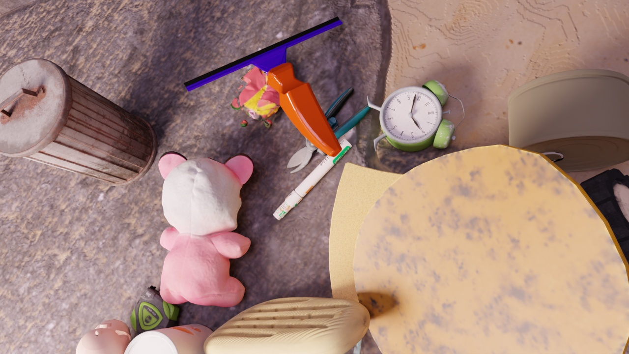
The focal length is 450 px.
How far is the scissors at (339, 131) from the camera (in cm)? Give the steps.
Opposite edges: (352, 87), (291, 172)
Physical span across the line of sight: about 14.9 cm
Apparent span = sqrt((352 - 291)^2 + (172 - 87)^2) = 105 px
Distance from the camera = focal length * physical span / apparent span = 450 * 14.9 / 105 = 63.9 cm
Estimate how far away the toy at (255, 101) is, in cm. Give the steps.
Opposite edges: (242, 79), (279, 100)
Physical span across the line of sight: about 6.4 cm
Apparent span = sqrt((279 - 242)^2 + (100 - 79)^2) = 43 px
Distance from the camera = focal length * physical span / apparent span = 450 * 6.4 / 43 = 67.0 cm
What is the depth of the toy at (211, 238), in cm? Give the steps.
Opposite edges: (207, 158), (201, 305)
Physical span across the line of sight: about 20.4 cm
Apparent span = sqrt((207 - 201)^2 + (305 - 158)^2) = 147 px
Distance from the camera = focal length * physical span / apparent span = 450 * 20.4 / 147 = 62.4 cm
